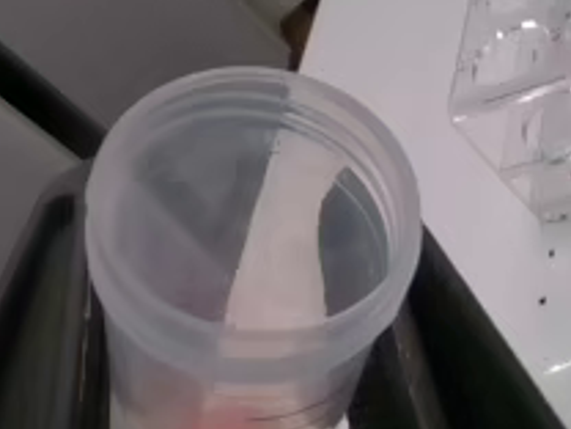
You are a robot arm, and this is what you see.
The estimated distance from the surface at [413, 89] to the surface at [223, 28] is 1351 mm.
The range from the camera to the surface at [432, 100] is 467 mm.
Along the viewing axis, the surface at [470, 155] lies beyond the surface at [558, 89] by 101 mm.
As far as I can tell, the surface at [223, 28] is 1784 mm from the camera.
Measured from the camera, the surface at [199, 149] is 102 mm away.
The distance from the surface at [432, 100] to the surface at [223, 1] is 1382 mm.
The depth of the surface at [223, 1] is 1784 mm.
